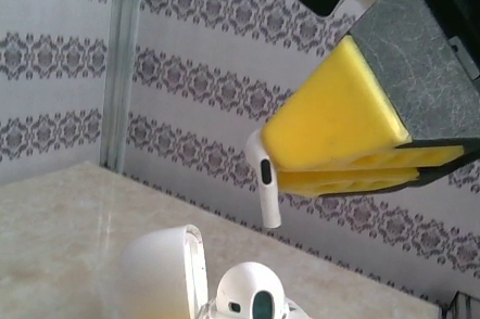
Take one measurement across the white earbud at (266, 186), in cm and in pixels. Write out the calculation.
Actual size: about 3.1 cm
Opposite edges: (253, 133), (277, 227)
Apparent size = sqrt((277 - 253)^2 + (227 - 133)^2) = 97 px
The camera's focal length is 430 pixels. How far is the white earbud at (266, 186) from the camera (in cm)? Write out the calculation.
Distance = focal length * actual size / apparent size = 430 * 3.1 / 97 = 13.7 cm
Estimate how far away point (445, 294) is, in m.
0.723
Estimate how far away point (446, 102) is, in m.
0.125
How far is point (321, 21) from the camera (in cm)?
67.7
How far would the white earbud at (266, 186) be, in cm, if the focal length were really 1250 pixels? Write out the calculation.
Distance = focal length * actual size / apparent size = 1250 * 3.1 / 97 = 39.9 cm
